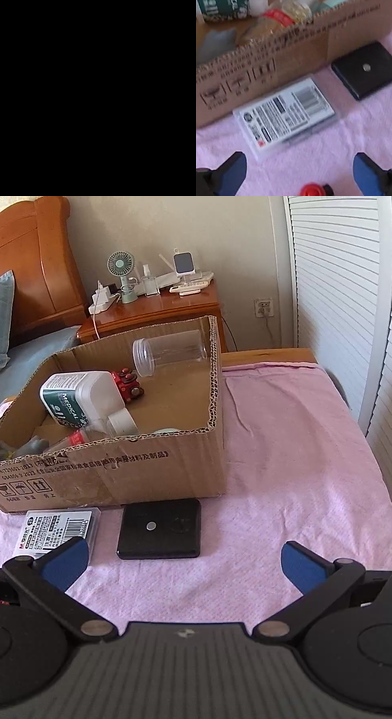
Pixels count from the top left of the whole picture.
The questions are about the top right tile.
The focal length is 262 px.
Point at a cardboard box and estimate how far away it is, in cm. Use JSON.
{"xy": [359, 25], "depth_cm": 24.5}
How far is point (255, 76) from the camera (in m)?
0.221
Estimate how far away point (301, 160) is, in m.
0.225
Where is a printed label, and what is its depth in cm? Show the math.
Pixel: (286, 114)
Opposite edges: (245, 132), (324, 96)
Apparent span = sqrt((324 - 245)**2 + (132 - 96)**2) = 87 px
Real span ~ 8.1 cm
Distance = focal length * real span / apparent span = 262 * 8.1 / 87 = 24.4 cm
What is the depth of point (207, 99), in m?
0.210
